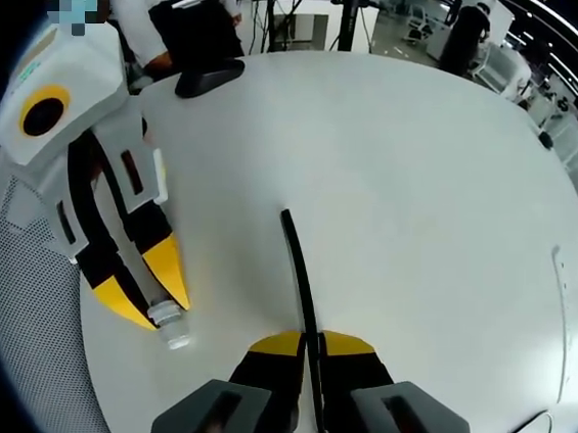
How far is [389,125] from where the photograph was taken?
203 millimetres

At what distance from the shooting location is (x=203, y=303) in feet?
0.410

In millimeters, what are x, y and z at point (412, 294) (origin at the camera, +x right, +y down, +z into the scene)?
(85, 54, 124)

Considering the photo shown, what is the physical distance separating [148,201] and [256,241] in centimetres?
7.5

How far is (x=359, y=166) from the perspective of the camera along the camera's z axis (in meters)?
0.174

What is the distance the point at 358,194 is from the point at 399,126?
0.380 ft

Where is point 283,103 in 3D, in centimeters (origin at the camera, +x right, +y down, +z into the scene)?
(-0.7, -12.5, 21.6)

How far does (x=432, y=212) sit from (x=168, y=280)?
0.653ft

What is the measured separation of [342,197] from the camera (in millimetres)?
160

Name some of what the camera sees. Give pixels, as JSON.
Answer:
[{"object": "black cable", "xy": [297, 270]}]

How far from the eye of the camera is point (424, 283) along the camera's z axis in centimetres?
12.7

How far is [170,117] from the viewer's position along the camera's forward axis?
0.709 feet

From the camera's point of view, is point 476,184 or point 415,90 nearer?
point 476,184

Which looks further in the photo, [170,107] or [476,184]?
[170,107]

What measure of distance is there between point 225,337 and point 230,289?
3.2cm

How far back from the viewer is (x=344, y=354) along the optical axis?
73mm

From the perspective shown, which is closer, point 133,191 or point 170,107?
point 133,191

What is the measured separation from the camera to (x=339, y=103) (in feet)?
0.713
